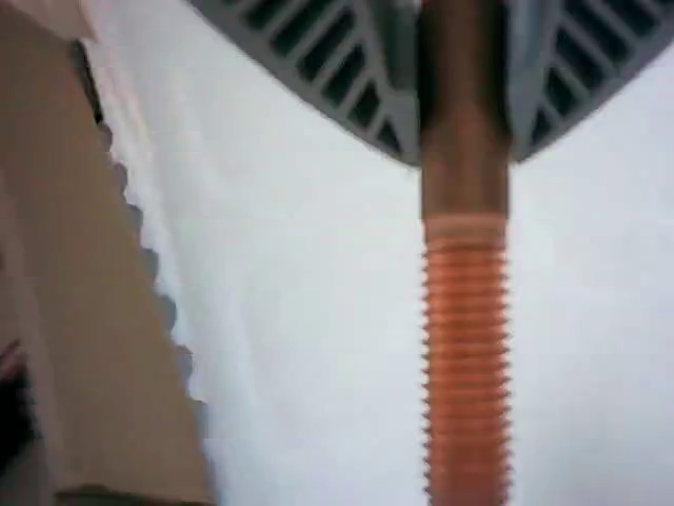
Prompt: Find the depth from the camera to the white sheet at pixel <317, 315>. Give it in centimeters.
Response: Somewhere near 21.3 cm.

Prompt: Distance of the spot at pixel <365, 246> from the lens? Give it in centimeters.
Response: It's 20.9 cm away.

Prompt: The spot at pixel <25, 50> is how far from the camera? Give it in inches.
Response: Its depth is about 5.8 in.

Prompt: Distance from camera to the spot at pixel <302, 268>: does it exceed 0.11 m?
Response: Yep.

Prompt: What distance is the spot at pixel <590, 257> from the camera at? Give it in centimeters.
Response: Approximately 25.4 cm.

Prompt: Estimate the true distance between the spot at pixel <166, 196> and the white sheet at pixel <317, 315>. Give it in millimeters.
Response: ~82 mm

